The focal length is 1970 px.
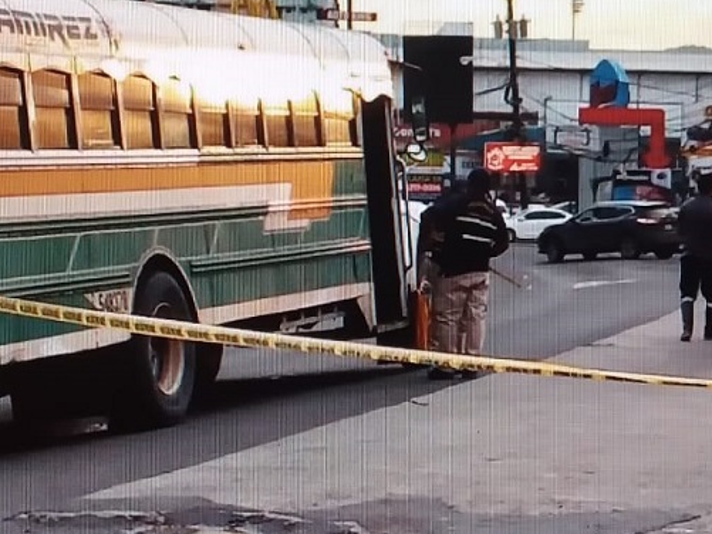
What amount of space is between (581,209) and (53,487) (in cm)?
1005

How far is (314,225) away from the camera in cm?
1390

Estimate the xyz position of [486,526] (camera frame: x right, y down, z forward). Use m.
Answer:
(0.58, 1.15, 8.75)

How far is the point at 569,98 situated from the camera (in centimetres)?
1499

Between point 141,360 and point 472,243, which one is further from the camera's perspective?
point 472,243

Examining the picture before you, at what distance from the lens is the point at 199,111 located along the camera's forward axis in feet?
40.3

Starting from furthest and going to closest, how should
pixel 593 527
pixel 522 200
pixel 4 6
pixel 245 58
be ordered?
pixel 522 200, pixel 245 58, pixel 4 6, pixel 593 527

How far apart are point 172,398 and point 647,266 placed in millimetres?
9451

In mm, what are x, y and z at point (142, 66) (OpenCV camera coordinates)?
(-1254, -1184, 11661)

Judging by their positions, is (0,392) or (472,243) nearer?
(0,392)

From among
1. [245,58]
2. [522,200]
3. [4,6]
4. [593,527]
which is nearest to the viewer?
[593,527]

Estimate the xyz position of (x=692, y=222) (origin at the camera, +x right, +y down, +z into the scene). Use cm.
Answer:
(278, -37, 1620)

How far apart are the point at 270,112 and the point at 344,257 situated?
160 cm

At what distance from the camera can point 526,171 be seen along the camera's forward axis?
16.3m

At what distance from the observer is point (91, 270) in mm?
11244

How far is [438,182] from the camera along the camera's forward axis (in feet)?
53.4

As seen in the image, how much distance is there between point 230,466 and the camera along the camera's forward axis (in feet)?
33.7

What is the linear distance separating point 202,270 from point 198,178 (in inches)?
23.3

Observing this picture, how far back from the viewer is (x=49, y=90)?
10.8 metres

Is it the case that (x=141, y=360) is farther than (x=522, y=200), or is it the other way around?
(x=522, y=200)

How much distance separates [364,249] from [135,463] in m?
4.52

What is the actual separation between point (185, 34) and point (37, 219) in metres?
2.02

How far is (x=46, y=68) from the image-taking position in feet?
35.4
